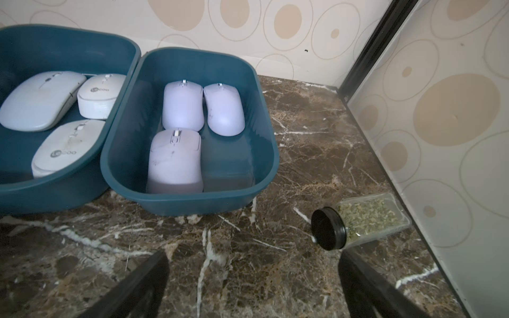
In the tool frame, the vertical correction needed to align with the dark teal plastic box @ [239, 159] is 3 centimeters down.
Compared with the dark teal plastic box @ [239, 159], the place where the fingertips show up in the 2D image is lower.
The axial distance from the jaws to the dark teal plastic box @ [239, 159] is 16 centimeters.
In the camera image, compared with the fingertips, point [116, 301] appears lower.
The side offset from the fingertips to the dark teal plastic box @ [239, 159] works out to 2 centimeters left.
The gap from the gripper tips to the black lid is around 13 centimeters.
